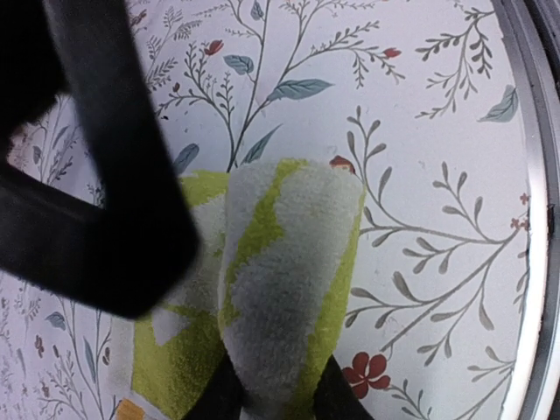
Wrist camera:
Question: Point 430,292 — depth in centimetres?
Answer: 9.2 cm

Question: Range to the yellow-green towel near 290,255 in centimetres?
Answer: 6.8 cm

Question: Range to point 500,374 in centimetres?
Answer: 7.5 cm

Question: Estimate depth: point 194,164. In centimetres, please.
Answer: 13.9 cm

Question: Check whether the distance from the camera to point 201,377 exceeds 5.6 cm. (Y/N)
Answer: Y

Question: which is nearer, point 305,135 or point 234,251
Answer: Point 234,251

